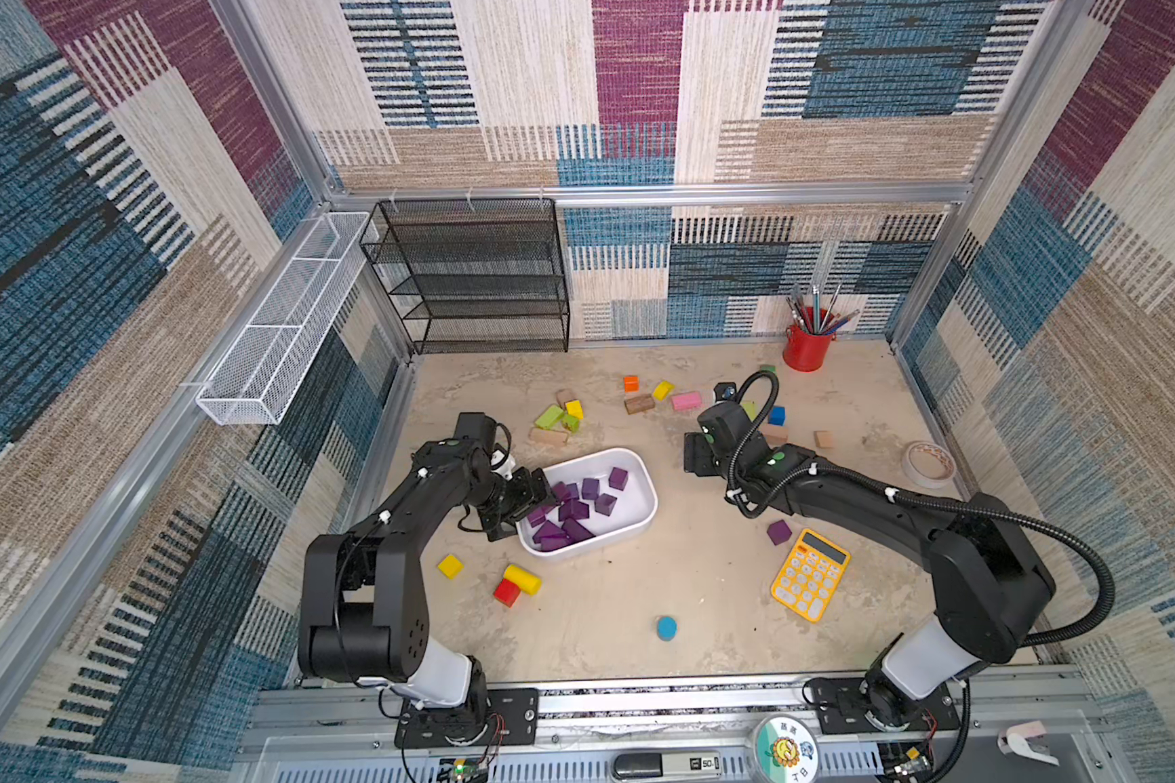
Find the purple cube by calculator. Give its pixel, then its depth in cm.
(780, 532), 91.4 cm
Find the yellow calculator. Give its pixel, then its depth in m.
(811, 575), 0.868 m
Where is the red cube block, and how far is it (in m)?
(506, 593), 0.854 m
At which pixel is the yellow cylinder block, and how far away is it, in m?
(525, 581), 0.860 m
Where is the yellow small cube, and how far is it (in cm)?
(451, 566), 89.0 cm
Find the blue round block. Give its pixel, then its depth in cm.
(667, 626), 81.6 cm
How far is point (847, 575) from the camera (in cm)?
87.8
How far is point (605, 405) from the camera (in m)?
1.12
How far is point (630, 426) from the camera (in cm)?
108.9
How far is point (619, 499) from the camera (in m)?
0.97
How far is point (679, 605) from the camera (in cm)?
85.3
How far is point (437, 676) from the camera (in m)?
0.57
